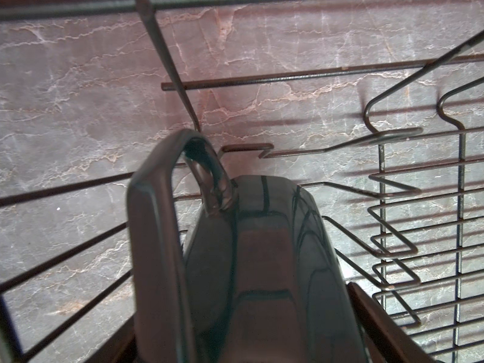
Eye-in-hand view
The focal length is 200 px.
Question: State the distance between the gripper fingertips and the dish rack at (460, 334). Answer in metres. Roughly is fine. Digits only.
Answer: 0.30

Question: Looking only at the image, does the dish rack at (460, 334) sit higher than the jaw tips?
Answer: no

